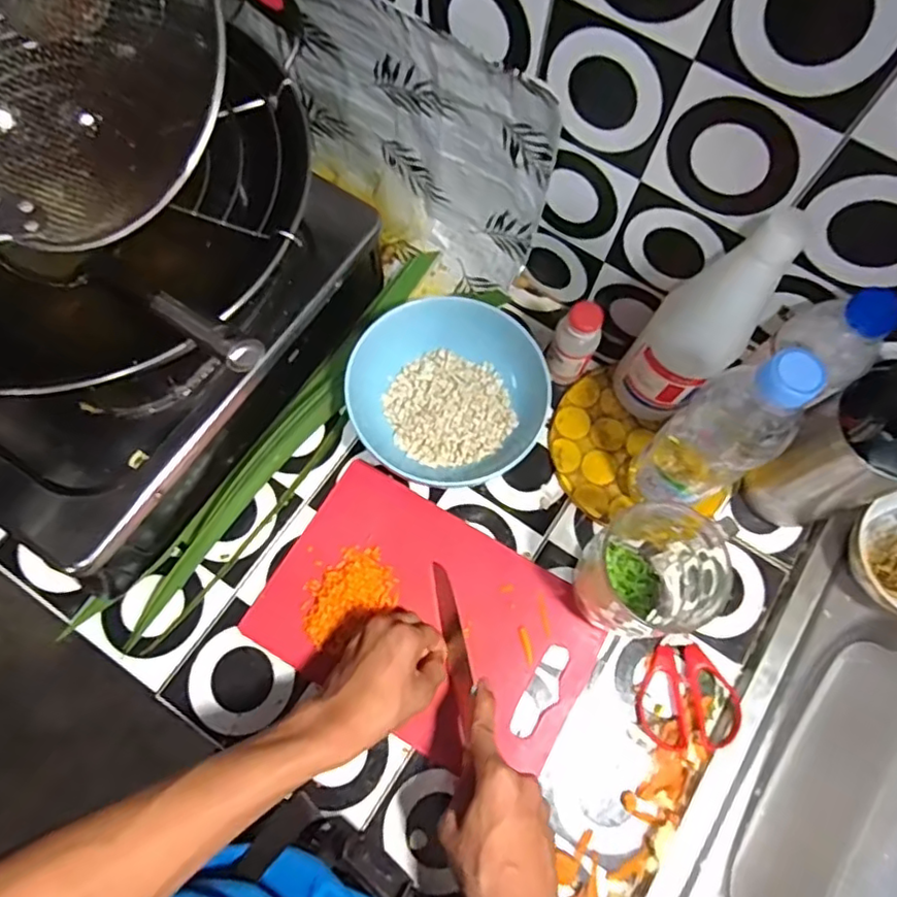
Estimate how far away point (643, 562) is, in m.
0.463
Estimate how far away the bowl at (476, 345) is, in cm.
57.5
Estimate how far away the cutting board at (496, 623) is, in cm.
54.5
